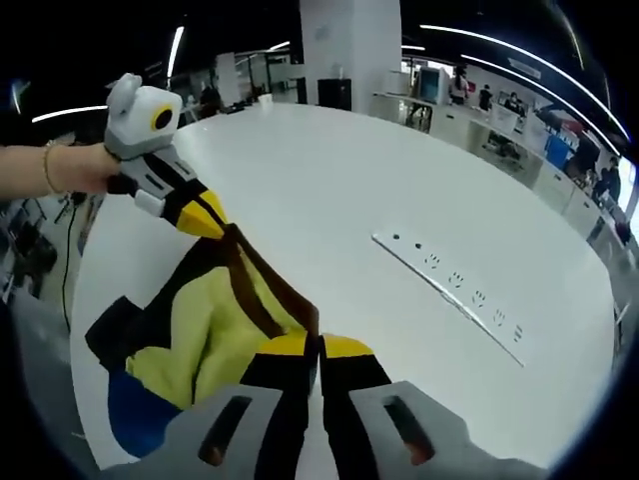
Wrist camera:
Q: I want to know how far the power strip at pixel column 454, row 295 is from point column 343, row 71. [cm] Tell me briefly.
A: Somewhere around 278.9 cm.
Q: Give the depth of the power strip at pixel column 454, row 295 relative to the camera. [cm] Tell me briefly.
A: 21.1 cm, roughly.
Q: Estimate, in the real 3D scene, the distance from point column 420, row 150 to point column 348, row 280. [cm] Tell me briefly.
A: Roughly 49.6 cm in a straight line.
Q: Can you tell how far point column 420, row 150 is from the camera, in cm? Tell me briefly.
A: It's about 52.2 cm away.
